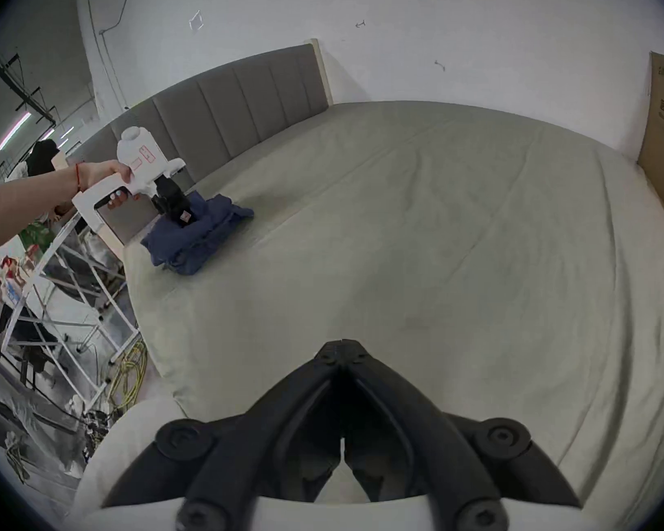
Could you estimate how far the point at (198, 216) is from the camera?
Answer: 38.5 centimeters
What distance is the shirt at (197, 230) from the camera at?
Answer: 35.8 centimeters
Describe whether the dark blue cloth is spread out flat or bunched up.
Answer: The dark blue cloth is bunched up in a compact pile.
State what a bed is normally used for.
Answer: Sleeping or resting
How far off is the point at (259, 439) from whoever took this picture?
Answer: 5.0 centimeters
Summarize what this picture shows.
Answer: A hand holds a white handheld device with a black gripper over a dark blue cloth on a bed with a padded gray headboard, while another black gripper is visible in the foreground.
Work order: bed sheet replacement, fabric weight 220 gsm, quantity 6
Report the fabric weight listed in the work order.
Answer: The listed fabric weight is 220 gsm.
